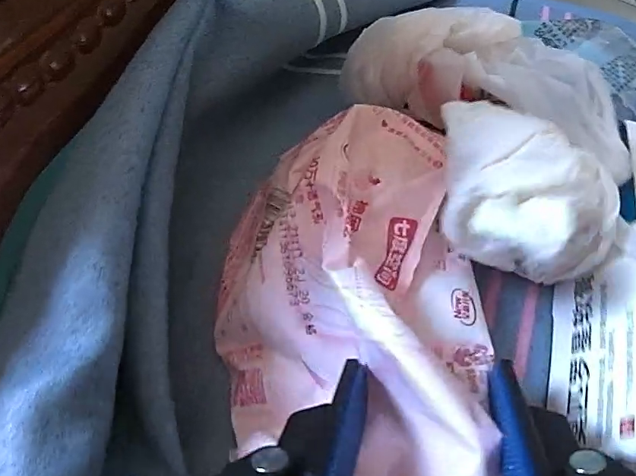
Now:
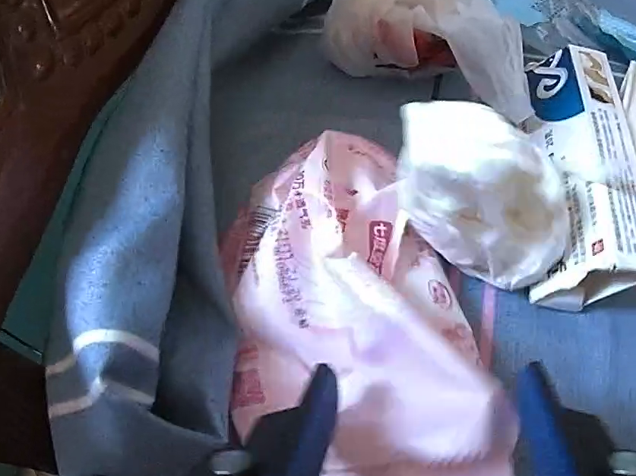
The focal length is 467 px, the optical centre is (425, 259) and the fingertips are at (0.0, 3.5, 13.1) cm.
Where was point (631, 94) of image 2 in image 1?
out of view
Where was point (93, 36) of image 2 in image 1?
[29, 82]
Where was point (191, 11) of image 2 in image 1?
[166, 44]
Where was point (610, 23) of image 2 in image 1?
out of view
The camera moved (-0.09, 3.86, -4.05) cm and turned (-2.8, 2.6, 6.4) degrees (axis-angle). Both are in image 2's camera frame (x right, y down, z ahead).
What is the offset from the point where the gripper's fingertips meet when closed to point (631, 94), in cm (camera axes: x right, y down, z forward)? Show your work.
Same point in image 1: out of view, so can't triangulate
Depth ≈ 20.4 cm
Right of the camera ≈ 10.2 cm
Down from the camera ≈ -8.1 cm
Offset = (right, down, depth) − fingertips = (10.2, -8.1, 20.4) − (0.0, 3.5, 13.1) = (10.2, -11.6, 7.3) cm
Between the fingers? no
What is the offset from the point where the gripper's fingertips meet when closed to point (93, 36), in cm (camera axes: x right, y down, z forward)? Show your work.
Same point in image 1: (29, 82)
Lens distortion: too large to triangulate
Depth ≈ 12.0 cm
Right of the camera ≈ -11.8 cm
Down from the camera ≈ -7.9 cm
Offset = (right, down, depth) − fingertips = (-11.8, -7.9, 12.0) − (0.0, 3.5, 13.1) = (-11.8, -11.4, -1.1) cm
Between the fingers? no
